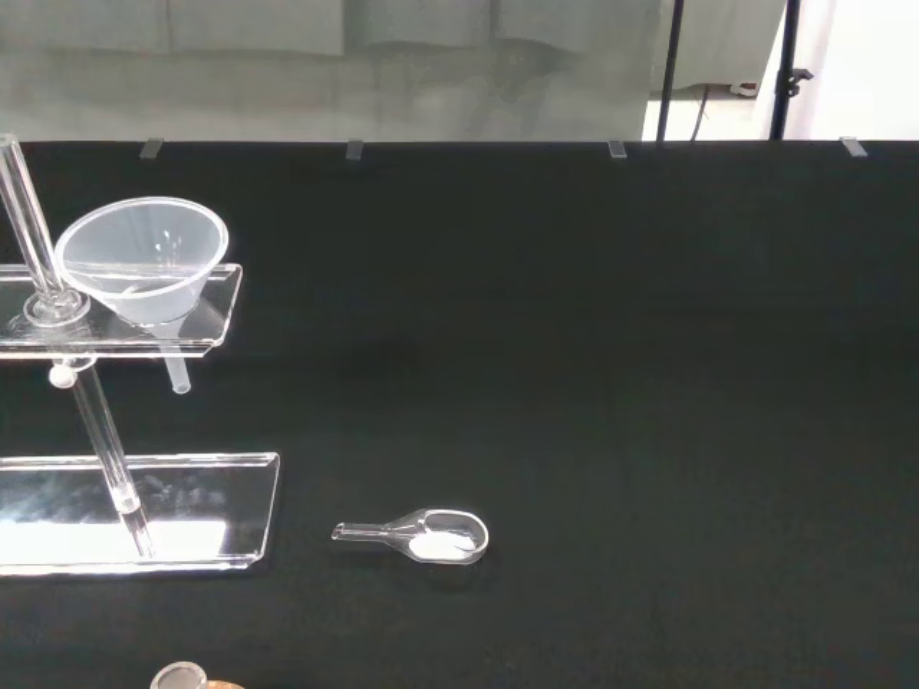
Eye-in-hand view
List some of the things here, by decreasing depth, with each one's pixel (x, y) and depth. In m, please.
1. clear plastic scoop: [435, 536]; 0.605 m
2. clear plastic funnel: [150, 260]; 0.510 m
3. clear acrylic funnel stand: [152, 284]; 0.499 m

